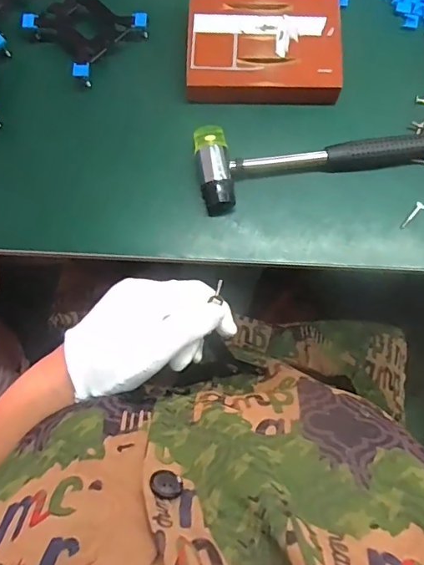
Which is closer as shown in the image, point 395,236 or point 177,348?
point 177,348

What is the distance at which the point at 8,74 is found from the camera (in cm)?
43.5

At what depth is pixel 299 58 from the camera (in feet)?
1.34

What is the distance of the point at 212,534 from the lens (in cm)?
23.1

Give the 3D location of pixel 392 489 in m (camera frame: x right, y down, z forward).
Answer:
(0.090, 0.101, 0.251)

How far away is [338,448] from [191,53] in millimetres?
338

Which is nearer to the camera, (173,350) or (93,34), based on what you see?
(173,350)

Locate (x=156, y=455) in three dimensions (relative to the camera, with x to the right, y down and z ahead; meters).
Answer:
(-0.030, 0.093, 0.279)

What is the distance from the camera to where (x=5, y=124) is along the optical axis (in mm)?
447

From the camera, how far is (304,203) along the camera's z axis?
16.64 inches

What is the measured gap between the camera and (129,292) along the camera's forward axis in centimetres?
37.0

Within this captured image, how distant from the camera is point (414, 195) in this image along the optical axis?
0.42m

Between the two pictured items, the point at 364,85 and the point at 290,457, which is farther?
the point at 364,85

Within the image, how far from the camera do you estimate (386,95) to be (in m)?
0.43

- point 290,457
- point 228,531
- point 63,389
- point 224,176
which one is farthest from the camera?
point 224,176

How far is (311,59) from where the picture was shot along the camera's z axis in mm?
407

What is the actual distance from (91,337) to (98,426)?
0.08m

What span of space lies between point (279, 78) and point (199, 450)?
1.020 ft

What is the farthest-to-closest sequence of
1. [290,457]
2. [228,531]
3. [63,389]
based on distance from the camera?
[63,389] → [290,457] → [228,531]

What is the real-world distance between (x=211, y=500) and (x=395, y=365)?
389 millimetres

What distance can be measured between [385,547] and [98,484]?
5.50 inches

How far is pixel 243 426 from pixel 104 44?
0.35m

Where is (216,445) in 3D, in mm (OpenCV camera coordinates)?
(3, 88, 276)
